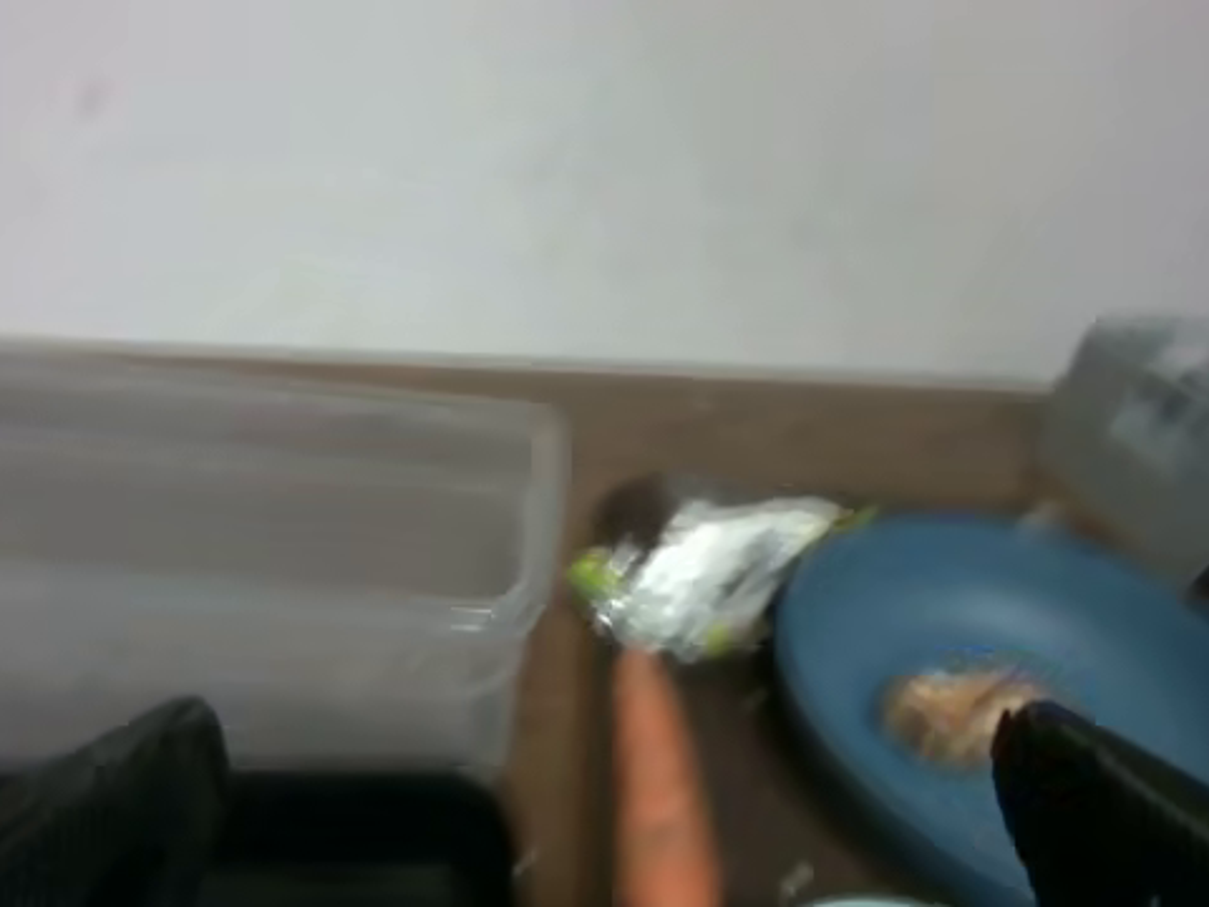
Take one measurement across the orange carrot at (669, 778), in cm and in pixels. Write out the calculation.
Physical size: about 2.8 cm
Endpoints: (619, 782), (700, 776)
Size in pixels = sqrt((700 - 619)^2 + (782 - 776)^2) = 81 px
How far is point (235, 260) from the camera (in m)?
0.555
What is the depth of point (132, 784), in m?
0.077
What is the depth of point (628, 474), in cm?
50.1
